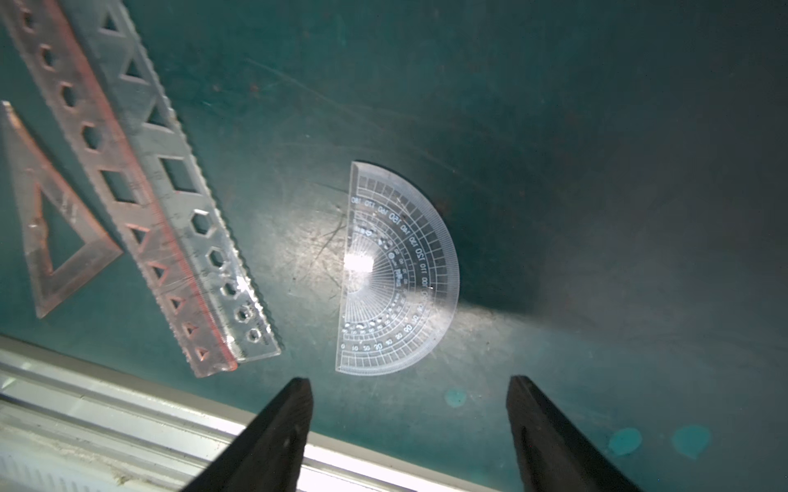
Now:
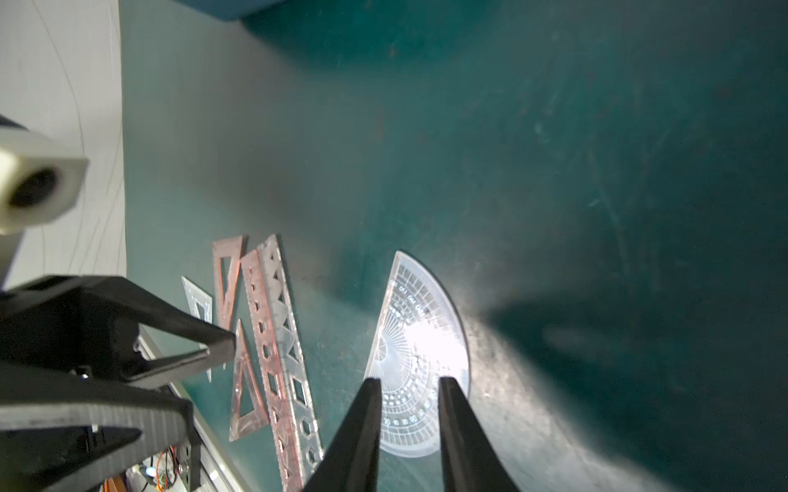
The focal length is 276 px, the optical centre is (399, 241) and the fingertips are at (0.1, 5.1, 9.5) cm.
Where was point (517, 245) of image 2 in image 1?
out of view
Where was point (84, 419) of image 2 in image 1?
out of view
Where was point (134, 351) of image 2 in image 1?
out of view
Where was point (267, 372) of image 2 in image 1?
[101, 171]
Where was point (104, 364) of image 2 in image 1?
out of view
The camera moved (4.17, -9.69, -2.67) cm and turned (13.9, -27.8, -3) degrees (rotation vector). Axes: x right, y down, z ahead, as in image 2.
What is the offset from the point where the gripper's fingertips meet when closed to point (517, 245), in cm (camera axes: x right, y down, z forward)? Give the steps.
Same point in image 1: out of view, so can't triangulate
Estimated depth ≈ 11.3 cm
Right of the camera = (x − centre x) × depth / focal length = (517 − 399) × 11.3 / 276 = 4.8 cm
Down from the camera = (y − centre y) × depth / focal length = (245 − 241) × 11.3 / 276 = 0.2 cm
From the fingertips = (right, down, depth) − fingertips = (4.8, 0.2, 11.3) − (0.1, 5.1, 9.5) = (4.7, -4.9, 1.8) cm
Between the fingers? no
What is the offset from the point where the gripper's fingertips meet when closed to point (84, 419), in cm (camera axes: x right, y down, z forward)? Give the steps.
Same point in image 1: out of view, so can't triangulate
Estimated depth ≈ 10.4 cm
Right of the camera ≈ -11.9 cm
Down from the camera ≈ 6.3 cm
From the fingertips = (right, down, depth) − fingertips = (-11.9, 6.3, 10.4) − (0.1, 5.1, 9.5) = (-12.0, 1.2, 0.9) cm
Between the fingers? no
